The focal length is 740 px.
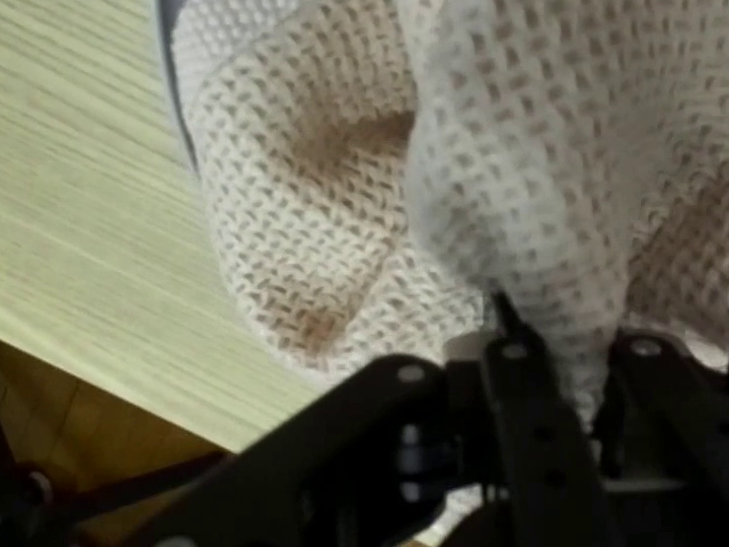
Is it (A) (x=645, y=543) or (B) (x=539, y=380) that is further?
(B) (x=539, y=380)

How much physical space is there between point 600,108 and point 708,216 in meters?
0.039

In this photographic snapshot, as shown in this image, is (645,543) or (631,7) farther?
(631,7)

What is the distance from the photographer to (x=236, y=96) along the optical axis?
6.22 inches

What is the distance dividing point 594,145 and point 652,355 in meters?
0.038

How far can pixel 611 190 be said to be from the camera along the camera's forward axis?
135 millimetres

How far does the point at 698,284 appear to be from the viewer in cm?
15.0

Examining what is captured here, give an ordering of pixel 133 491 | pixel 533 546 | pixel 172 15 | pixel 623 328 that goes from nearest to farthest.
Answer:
pixel 533 546 → pixel 623 328 → pixel 172 15 → pixel 133 491

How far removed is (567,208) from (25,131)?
0.574 ft

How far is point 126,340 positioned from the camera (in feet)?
0.856

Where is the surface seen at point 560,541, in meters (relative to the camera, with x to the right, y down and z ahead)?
(0.020, 0.028, 0.077)

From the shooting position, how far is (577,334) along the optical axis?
13.6 centimetres

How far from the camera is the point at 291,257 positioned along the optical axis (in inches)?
6.80

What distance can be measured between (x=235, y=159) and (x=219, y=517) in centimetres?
9.0

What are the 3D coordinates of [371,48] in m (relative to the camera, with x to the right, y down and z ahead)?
(0.002, -0.049, 0.161)

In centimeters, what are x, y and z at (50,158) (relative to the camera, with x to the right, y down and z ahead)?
(-9.7, -3.6, 23.4)

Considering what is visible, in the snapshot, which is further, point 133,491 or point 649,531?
point 133,491

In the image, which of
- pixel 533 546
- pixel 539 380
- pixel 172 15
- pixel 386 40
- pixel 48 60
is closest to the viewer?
pixel 533 546

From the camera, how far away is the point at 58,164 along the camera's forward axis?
0.767ft

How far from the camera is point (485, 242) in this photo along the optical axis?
13.7 cm

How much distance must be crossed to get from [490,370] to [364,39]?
0.081 metres

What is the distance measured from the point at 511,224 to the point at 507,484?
0.058m

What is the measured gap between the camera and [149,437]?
1331 millimetres
